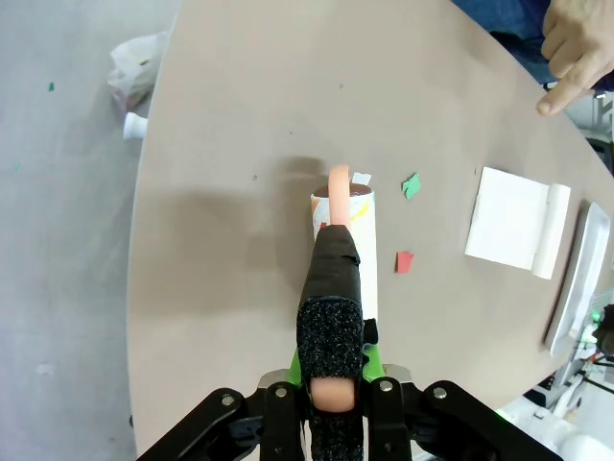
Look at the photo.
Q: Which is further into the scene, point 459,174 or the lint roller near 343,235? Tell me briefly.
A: I think point 459,174.
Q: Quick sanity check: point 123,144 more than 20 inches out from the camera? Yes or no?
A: yes
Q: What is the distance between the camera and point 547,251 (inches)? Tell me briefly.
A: Close to 12.7 inches.
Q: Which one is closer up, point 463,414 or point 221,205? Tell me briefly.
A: Should be point 463,414.
